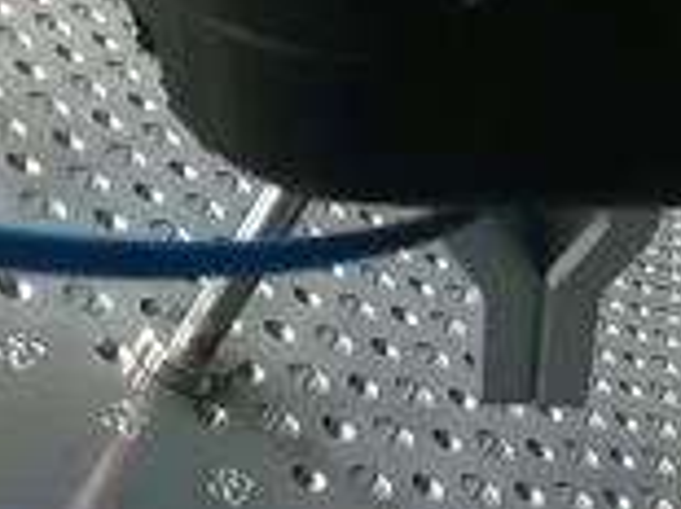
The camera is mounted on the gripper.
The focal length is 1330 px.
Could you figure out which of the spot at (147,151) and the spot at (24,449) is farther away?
spot at (147,151)

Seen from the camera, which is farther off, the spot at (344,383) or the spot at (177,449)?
spot at (344,383)

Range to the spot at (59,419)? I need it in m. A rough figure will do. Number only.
0.21

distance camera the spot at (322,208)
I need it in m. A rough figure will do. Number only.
0.33

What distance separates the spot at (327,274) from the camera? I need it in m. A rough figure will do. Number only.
0.30

